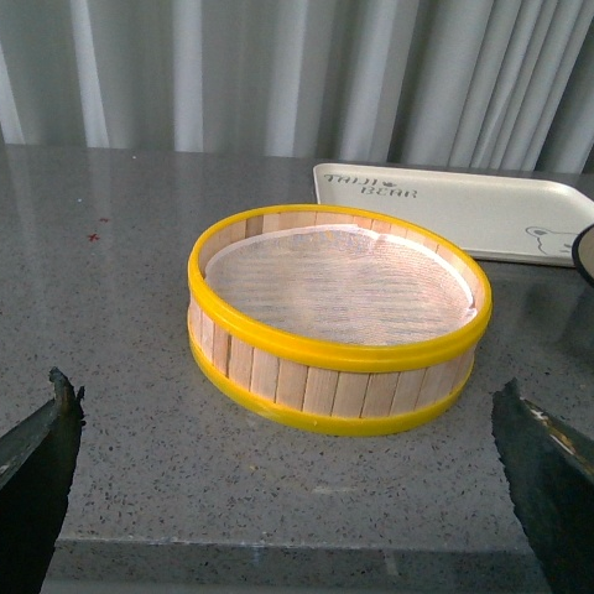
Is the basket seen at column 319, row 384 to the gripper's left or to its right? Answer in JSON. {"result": "right"}
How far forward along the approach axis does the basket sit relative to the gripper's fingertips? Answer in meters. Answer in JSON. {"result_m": 0.148}
